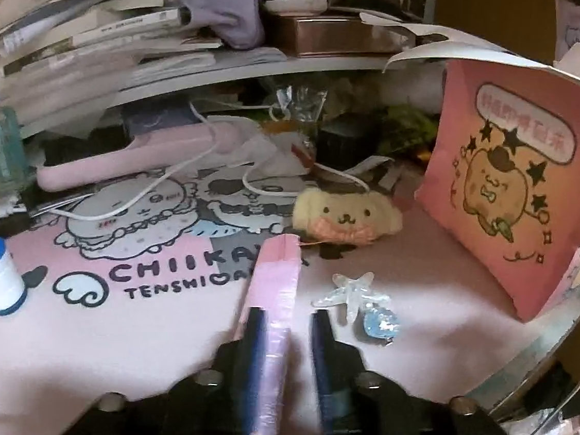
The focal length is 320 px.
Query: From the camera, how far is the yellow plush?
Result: about 19.1 cm
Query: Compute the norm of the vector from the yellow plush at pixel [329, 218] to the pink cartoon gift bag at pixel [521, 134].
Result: about 13.0 cm
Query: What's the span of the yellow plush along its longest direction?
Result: about 7.0 cm
